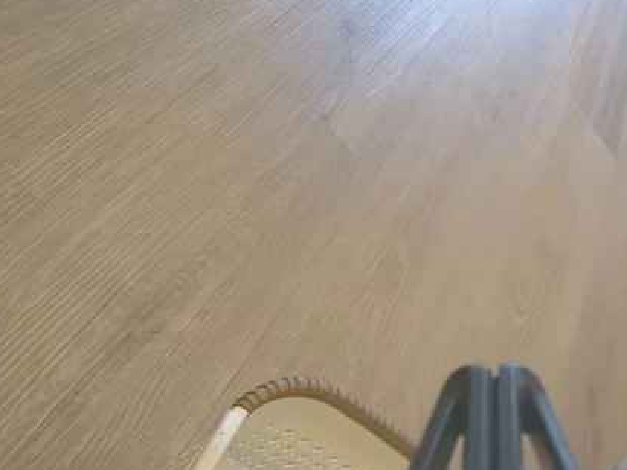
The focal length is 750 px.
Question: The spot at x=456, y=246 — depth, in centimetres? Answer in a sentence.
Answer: The camera sees the spot at x=456, y=246 at a depth of 88.3 centimetres.

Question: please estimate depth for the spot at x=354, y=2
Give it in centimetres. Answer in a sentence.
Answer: The spot at x=354, y=2 lies at roughly 97.2 centimetres from the camera.

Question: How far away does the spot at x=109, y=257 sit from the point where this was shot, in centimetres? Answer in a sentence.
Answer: The image puts the spot at x=109, y=257 at a depth of 60.2 centimetres.

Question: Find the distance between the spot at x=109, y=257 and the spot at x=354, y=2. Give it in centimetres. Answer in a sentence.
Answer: The direct distance between the spot at x=109, y=257 and the spot at x=354, y=2 works out to 52.0 centimetres.

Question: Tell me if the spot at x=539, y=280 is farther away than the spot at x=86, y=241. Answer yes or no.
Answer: Yes

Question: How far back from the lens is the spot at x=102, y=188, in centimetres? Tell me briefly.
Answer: The spot at x=102, y=188 is at a depth of 62.7 centimetres.

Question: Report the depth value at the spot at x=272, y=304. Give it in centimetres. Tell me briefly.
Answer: The spot at x=272, y=304 sits 67.5 centimetres from the camera.

